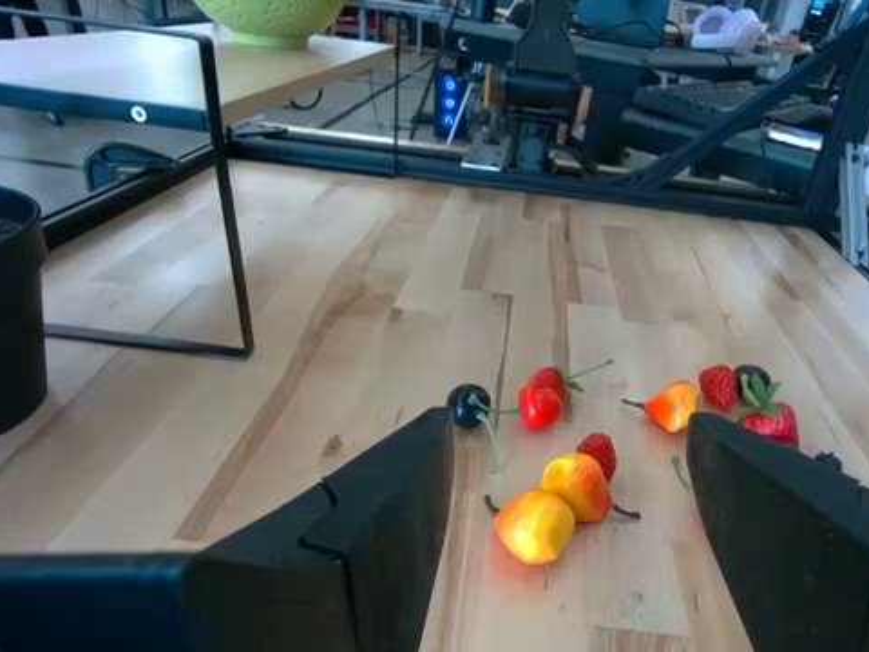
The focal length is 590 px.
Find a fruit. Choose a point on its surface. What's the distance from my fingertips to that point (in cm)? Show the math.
Where the fingertips would meet: at (573, 434), depth ≈ 11.0 cm
Fruit: at (567, 480), depth ≈ 27.4 cm
Forward = object depth − fingertip depth = 27.4 − 11.0 = 16.4 cm
Right of the fingertips ≈ 1.2 cm
Down from the fingertips ≈ 5.1 cm
Total distance = √(forward² + right² + down²) = √(16.4² + 1.2² + 5.1²) = 17.2 cm
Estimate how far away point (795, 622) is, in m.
0.072
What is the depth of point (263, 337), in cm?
38.0
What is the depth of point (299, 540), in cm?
6.1
